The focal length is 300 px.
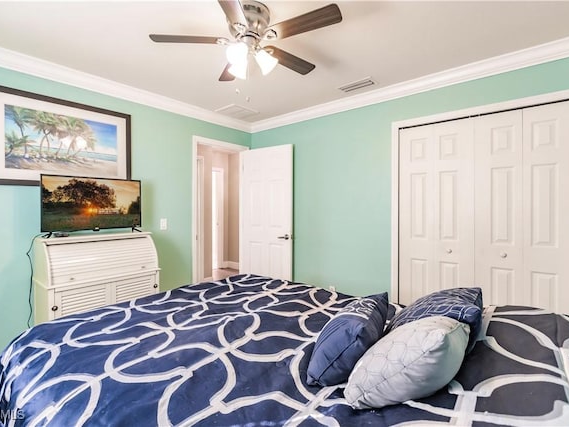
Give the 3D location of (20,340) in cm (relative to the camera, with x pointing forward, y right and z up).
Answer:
(137, -125, -60)

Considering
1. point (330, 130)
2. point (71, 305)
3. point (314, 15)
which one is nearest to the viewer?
point (314, 15)

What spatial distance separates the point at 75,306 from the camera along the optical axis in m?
2.22

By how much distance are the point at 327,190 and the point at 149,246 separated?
200cm

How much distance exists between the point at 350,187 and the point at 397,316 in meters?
2.08

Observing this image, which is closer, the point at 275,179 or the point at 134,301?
the point at 134,301

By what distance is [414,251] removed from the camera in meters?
2.90

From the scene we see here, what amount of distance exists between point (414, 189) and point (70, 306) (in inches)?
122

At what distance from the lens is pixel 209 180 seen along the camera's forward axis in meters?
5.13

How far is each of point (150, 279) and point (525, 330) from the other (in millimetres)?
2649

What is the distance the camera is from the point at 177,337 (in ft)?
4.39

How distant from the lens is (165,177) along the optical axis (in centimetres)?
325

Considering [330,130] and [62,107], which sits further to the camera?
[330,130]

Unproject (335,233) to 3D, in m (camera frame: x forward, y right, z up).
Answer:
(3.41, 0.58, -0.23)

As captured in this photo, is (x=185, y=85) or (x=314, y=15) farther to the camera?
(x=185, y=85)

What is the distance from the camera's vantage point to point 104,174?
9.06 feet

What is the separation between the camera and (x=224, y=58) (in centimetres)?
236

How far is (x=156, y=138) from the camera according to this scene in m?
3.17

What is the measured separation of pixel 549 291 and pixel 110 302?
3448 mm

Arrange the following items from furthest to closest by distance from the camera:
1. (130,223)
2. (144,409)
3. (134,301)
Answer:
(130,223)
(134,301)
(144,409)

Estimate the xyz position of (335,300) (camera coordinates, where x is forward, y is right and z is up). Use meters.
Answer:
(1.94, 0.33, -0.57)

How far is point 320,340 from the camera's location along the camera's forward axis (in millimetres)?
1133

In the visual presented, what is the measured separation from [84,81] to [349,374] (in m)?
3.12
